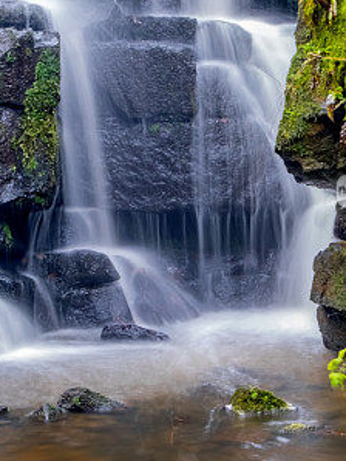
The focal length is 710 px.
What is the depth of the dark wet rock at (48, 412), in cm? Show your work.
Opposite edges: (30, 419), (62, 407)
True size ≈ 20.2 cm
Size in pixels = sqrt((62 - 30)^2 + (419 - 407)^2) = 34 px
Depth = focal length * true size / size in pixels = 710 * 20.2 / 34 = 421.8 cm
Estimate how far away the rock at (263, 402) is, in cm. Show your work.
Opposite edges: (227, 405), (290, 405)
True size ≈ 38.1 cm
Size in pixels = 290 - 227 = 63 px
Depth = focal length * true size / size in pixels = 710 * 38.1 / 63 = 429.4 cm
